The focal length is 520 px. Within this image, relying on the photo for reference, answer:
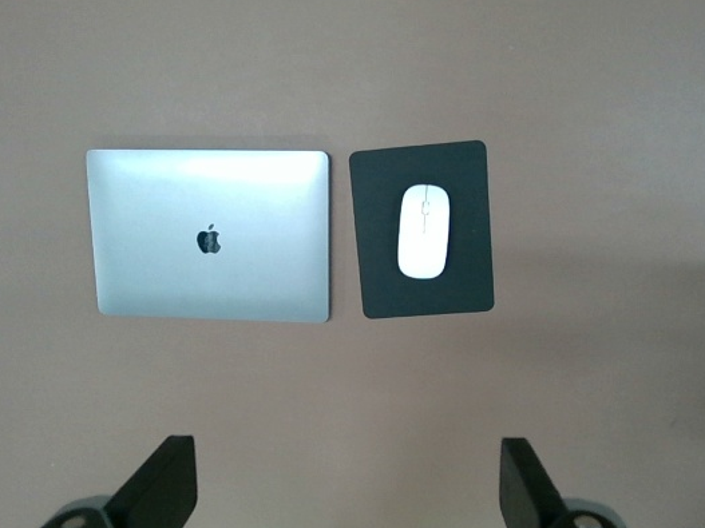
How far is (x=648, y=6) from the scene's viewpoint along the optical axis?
56.5 cm

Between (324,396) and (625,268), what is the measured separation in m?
0.41

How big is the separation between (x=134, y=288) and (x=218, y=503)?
1.054 ft

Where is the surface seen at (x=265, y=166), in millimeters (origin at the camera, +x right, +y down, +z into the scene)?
(-105, -118, 636)

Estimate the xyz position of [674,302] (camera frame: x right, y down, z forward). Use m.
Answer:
(0.396, 0.048, 0.612)

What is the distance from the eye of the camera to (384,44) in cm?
60.5

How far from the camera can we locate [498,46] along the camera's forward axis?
0.59m

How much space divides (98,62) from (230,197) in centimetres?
23.0

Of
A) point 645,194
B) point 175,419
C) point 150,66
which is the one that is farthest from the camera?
point 175,419

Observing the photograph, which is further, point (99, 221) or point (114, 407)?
point (114, 407)

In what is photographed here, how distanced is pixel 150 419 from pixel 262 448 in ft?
0.52

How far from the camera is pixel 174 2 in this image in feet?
2.05

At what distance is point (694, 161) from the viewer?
0.58 meters

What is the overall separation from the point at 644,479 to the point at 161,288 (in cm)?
67.7

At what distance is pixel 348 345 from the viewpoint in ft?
2.20

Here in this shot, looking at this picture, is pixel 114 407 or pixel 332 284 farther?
pixel 114 407

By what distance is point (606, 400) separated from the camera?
64.1 cm

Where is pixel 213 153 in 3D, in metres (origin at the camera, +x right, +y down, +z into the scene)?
(-0.169, -0.136, 0.643)

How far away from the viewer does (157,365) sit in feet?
2.31

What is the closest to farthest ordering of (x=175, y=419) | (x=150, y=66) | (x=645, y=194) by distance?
(x=645, y=194) → (x=150, y=66) → (x=175, y=419)

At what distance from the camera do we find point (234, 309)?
67.2 cm

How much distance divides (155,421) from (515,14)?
69.1 centimetres

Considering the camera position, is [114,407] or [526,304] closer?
[526,304]
